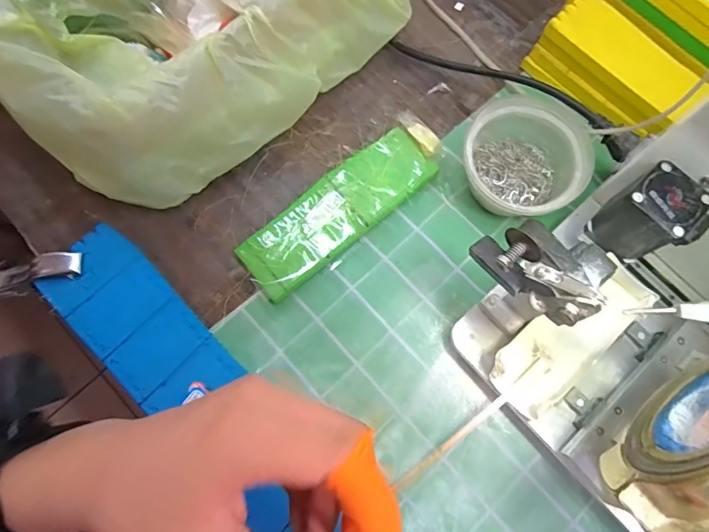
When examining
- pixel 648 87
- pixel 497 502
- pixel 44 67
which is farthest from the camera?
pixel 648 87

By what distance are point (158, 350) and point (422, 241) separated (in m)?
0.222

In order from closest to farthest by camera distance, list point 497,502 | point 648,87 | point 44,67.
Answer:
point 44,67 → point 497,502 → point 648,87

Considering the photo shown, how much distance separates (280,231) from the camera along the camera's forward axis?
1.221 feet

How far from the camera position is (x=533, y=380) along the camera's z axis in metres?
0.335

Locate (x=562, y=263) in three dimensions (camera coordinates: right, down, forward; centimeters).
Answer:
(11.2, -0.1, 24.9)

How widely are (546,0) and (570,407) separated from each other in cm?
39.1

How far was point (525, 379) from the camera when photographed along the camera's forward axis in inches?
13.18

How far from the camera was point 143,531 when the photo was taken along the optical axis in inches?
6.95

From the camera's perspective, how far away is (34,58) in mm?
292

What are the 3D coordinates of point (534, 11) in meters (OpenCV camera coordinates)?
(0.179, -0.253, 0.460)

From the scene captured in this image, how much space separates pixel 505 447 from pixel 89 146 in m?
0.371

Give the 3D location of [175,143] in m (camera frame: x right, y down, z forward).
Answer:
(-0.129, -0.088, 0.333)

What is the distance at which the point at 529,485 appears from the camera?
1.122 ft

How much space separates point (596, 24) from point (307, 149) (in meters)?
0.271

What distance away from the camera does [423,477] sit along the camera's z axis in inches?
13.25

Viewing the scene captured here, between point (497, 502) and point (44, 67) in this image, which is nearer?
point (44, 67)

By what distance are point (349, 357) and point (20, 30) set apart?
12.56 inches

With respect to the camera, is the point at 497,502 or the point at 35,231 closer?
the point at 497,502

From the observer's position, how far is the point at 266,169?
0.401m

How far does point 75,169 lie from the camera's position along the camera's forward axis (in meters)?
0.349

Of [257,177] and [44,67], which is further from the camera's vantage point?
[257,177]

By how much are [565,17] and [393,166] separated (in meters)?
0.199
